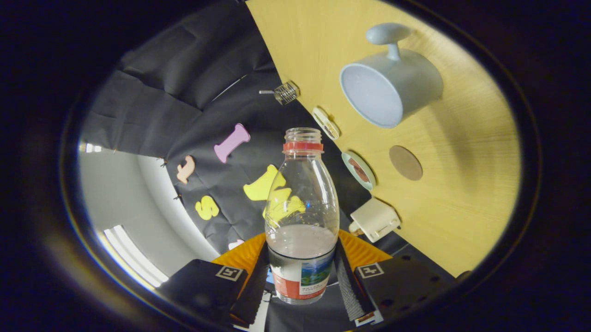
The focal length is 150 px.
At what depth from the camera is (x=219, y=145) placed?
0.94 metres

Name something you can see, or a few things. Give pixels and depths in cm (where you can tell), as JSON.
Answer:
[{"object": "small round dish", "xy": [358, 170]}, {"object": "clear plastic bottle", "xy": [301, 216]}, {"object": "light blue cup", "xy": [390, 85]}, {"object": "wooden table", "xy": [461, 198]}, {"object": "small round brown coaster", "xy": [406, 163], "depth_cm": 25.3}]

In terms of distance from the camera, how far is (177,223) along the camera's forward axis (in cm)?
115.8

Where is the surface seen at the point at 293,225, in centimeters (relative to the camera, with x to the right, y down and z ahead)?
(-0.4, 4.1, 9.6)

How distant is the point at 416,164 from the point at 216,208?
120.3cm

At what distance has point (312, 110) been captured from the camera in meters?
0.60

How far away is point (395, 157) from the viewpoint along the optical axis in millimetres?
284

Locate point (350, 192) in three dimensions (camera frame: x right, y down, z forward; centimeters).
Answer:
(28.4, 13.6, 81.6)

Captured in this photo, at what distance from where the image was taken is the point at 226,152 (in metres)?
0.93

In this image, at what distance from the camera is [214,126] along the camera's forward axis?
93.3 centimetres

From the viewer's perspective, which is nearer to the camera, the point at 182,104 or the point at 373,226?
the point at 373,226

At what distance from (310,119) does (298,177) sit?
81.6 cm

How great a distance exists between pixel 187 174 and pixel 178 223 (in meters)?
0.75

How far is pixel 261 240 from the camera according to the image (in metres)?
0.12

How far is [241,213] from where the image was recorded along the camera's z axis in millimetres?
963

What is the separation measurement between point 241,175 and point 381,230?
86.3cm

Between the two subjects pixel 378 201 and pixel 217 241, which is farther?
pixel 217 241

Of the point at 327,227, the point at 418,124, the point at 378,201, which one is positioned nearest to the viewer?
the point at 327,227
